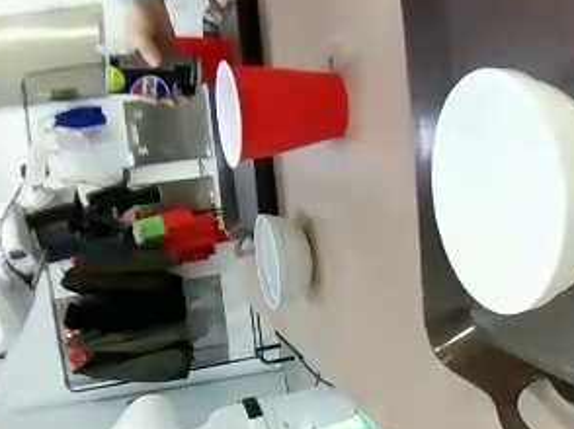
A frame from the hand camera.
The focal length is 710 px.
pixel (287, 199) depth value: 0.89 m
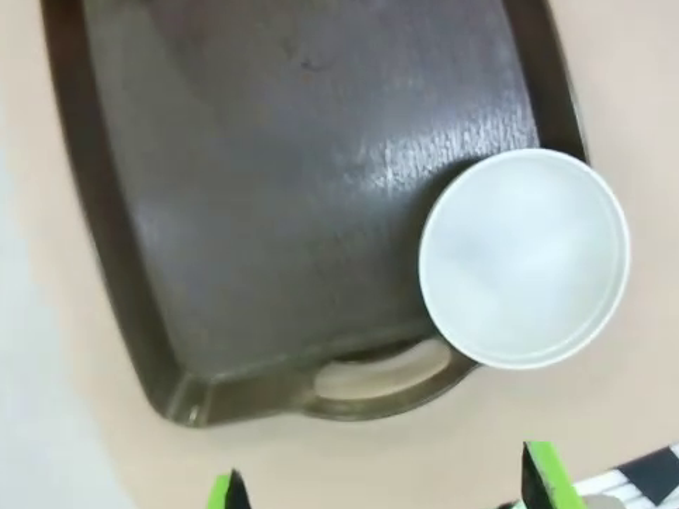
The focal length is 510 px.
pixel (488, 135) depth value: 0.28 m
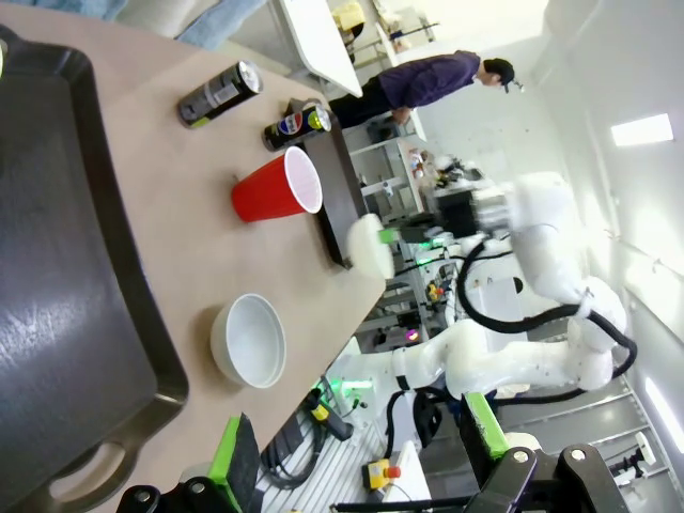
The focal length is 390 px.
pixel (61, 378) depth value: 0.25 m
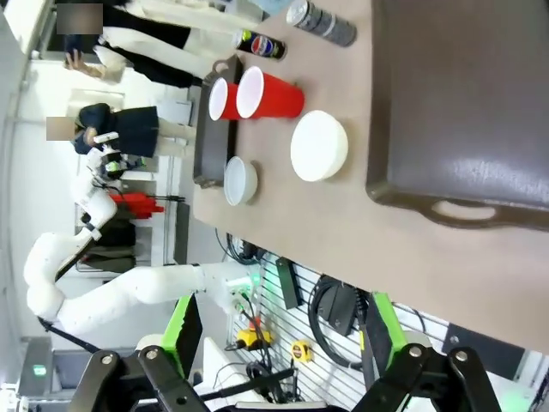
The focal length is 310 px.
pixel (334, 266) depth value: 0.51 m
